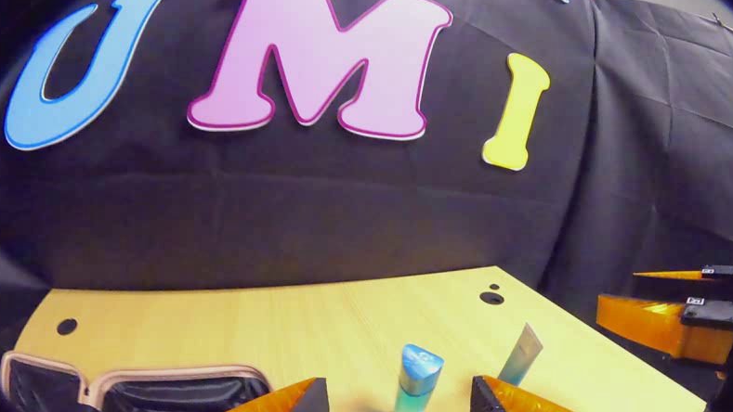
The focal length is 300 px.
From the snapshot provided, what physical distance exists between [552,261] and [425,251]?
475 mm

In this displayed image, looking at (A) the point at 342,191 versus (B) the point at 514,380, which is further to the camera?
(A) the point at 342,191

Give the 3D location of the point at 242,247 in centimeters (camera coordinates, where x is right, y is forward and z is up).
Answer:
(-20.0, 44.1, -6.8)

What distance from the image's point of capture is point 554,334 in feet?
1.324

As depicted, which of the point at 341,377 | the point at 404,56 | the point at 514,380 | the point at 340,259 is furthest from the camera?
the point at 340,259

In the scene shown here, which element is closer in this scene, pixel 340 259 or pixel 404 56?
pixel 404 56

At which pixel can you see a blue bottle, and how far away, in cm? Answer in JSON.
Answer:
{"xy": [415, 389], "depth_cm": 18.8}

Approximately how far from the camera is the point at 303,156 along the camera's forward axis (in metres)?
0.412

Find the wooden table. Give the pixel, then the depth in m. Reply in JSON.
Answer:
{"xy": [291, 326], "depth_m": 0.407}

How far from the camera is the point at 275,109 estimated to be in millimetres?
363

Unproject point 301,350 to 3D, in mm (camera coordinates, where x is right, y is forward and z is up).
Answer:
(-95, 356, -219)

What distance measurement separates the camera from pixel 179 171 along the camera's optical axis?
352 mm

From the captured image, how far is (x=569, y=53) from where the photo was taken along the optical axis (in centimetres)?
52.7

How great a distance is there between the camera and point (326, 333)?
396 mm

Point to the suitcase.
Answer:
[133, 388]

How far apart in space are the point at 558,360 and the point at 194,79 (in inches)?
27.63

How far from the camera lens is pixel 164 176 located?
13.61 inches

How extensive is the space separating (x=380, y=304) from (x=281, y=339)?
186 millimetres

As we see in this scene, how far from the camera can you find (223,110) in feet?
1.116

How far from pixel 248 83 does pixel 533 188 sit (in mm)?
612

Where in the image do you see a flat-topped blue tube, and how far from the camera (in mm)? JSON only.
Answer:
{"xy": [520, 355], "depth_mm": 252}
